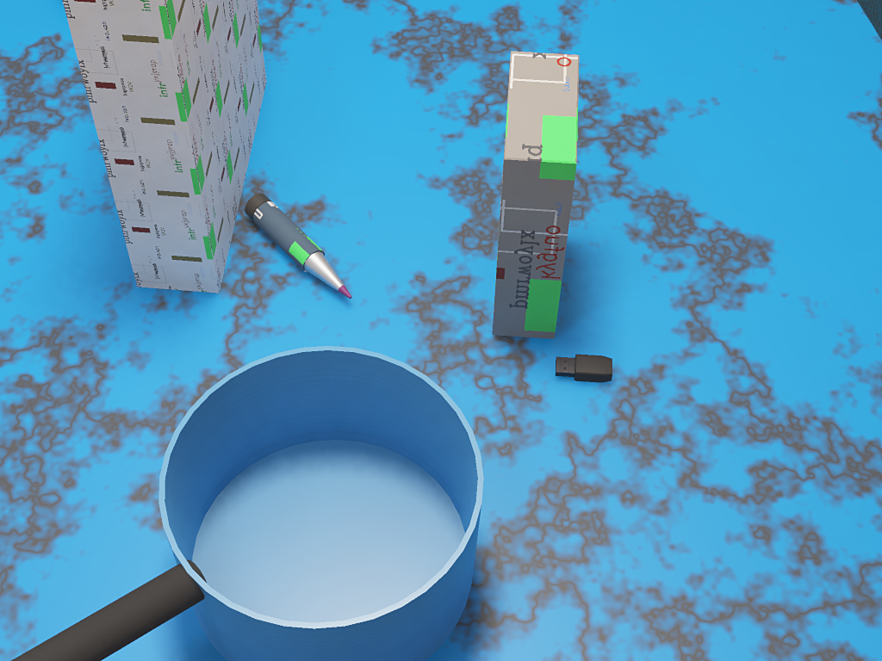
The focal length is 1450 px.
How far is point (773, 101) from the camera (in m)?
1.057
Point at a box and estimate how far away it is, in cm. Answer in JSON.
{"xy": [536, 192], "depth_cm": 81.6}
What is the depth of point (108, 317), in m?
0.936
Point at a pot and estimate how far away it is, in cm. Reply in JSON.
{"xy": [309, 517], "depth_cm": 84.7}
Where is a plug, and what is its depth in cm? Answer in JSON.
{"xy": [585, 367], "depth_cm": 90.4}
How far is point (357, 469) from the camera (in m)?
0.867
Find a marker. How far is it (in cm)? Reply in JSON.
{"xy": [293, 241], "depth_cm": 95.2}
